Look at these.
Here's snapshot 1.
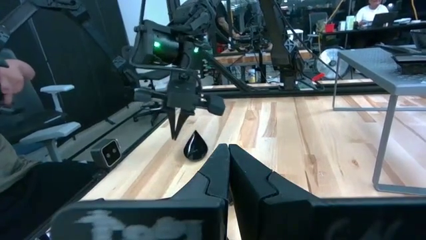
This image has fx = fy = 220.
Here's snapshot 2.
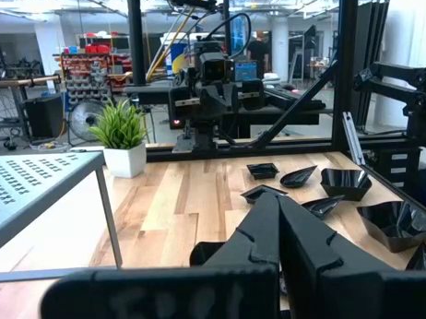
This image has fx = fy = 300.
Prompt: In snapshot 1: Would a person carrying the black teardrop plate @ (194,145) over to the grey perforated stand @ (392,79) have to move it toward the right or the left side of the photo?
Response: right

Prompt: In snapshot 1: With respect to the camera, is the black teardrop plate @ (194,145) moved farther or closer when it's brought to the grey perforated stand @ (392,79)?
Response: closer

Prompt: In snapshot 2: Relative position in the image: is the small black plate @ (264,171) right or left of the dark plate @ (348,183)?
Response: left

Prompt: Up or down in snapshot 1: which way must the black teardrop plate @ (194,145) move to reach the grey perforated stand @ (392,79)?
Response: up

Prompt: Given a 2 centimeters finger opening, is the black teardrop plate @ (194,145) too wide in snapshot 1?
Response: yes

